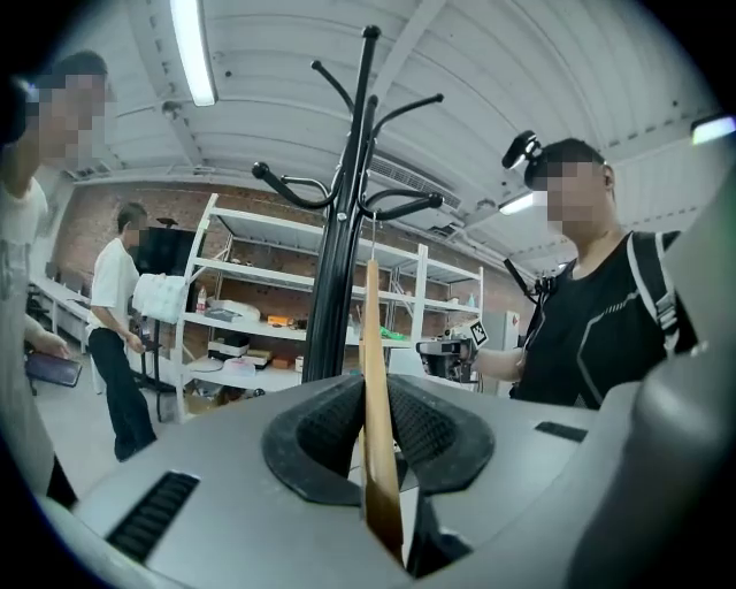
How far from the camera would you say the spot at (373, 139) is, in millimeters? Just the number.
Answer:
257
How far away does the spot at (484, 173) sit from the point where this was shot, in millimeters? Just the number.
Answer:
1508
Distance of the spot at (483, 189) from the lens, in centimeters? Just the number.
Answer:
163.3
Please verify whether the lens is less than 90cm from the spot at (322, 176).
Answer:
No.
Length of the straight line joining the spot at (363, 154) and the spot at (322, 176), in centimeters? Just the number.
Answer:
221.4
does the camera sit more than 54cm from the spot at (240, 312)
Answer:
Yes.
